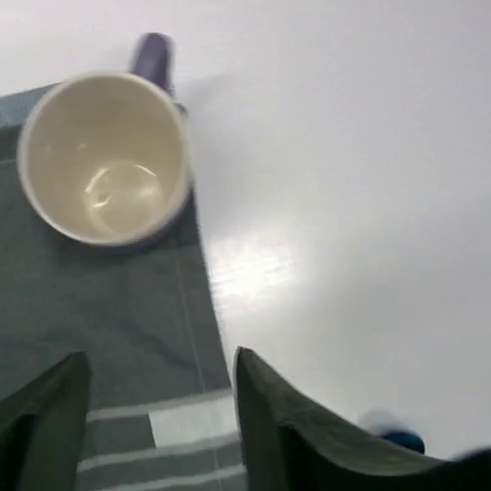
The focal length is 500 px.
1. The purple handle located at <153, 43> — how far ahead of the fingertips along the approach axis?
Around 22.9 centimetres to go.
